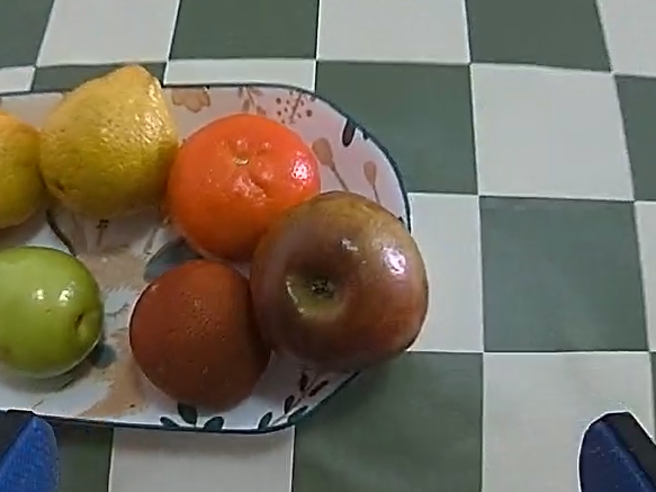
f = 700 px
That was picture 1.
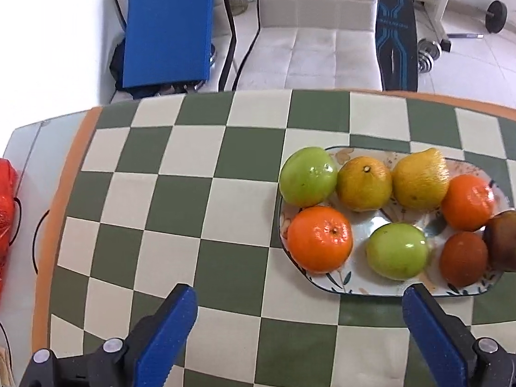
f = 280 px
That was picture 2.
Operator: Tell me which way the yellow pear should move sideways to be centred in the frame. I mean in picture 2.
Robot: Left.
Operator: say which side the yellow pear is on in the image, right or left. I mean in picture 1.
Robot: Left.
